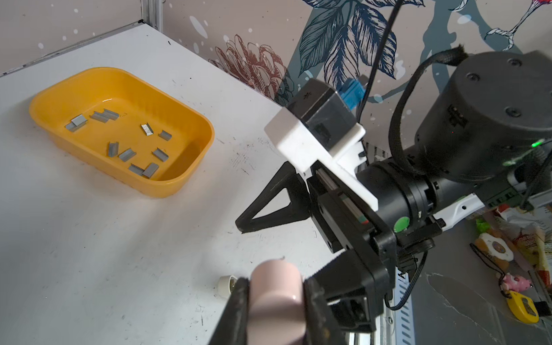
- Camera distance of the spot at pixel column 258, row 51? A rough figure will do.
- 24 inches
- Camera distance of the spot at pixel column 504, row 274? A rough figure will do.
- 23 inches
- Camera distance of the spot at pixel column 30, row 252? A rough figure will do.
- 11 inches
